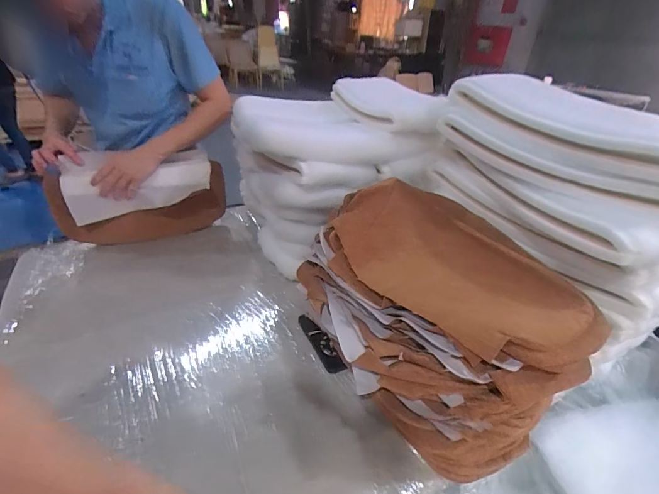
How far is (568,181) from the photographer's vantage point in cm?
58.7

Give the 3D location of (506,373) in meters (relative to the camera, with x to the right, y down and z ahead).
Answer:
(0.225, 0.160, 0.445)

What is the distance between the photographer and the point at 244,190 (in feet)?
3.609

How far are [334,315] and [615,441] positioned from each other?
62.6 cm

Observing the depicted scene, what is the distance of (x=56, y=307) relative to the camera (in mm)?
781

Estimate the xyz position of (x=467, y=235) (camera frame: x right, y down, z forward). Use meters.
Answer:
(0.268, -0.023, 0.682)

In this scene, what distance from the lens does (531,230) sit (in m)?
0.659

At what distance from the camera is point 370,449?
568 millimetres

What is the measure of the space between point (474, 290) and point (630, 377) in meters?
0.685

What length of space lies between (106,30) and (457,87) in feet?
2.754

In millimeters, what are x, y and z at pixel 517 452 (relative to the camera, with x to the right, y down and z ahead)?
(310, 338, 577)

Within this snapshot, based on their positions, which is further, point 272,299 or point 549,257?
point 272,299

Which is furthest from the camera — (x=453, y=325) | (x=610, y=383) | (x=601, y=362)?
(x=610, y=383)

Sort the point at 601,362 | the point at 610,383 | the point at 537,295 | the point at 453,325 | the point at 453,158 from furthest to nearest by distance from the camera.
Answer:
1. the point at 610,383
2. the point at 453,158
3. the point at 601,362
4. the point at 537,295
5. the point at 453,325

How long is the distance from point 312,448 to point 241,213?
80.3 centimetres

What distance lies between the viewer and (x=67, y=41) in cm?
81.2

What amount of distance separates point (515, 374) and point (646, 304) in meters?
0.256

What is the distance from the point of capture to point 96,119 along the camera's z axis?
0.965 metres

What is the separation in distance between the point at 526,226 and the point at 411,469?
47.6cm

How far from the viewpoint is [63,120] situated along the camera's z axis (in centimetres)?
99.5

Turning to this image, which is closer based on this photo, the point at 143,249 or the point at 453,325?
the point at 453,325

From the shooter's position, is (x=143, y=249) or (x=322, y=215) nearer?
(x=322, y=215)

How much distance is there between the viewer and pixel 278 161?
2.588ft
